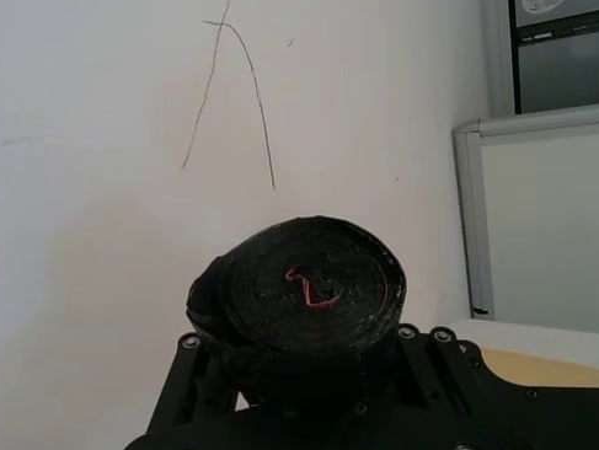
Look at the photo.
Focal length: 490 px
I want the one farther from the camera, point <436, 202> or point <171, 86>. Tell me briefly.
In this photo, of point <436, 202> and point <171, 86>, the more distant one is point <436, 202>.

What's the distance from my viewpoint to point <579, 203>? Tell me briefly.
In this image, the depth of point <579, 203> is roughly 53.3 cm.

Which is closer to where the photo was taken from, point <258, 70> or point <27, 219>? Tell me briefly.
Depth-wise, of point <258, 70> and point <27, 219>, the nearer is point <27, 219>.

Point <579, 203> and point <206, 132>: distance? Tell me briefly.
Going straight from point <579, 203> to point <206, 132> covers 45.4 cm.

